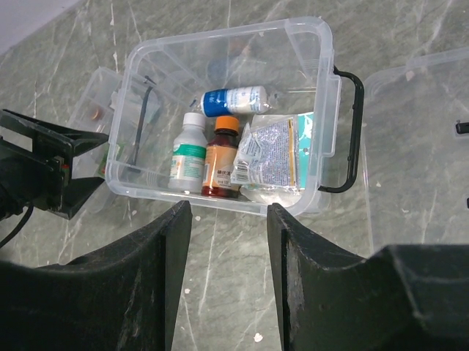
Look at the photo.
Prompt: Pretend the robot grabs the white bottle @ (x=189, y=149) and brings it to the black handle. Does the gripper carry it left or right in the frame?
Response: Right

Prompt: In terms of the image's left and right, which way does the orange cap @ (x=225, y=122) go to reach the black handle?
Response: Right

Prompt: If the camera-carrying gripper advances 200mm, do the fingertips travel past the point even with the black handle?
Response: Yes

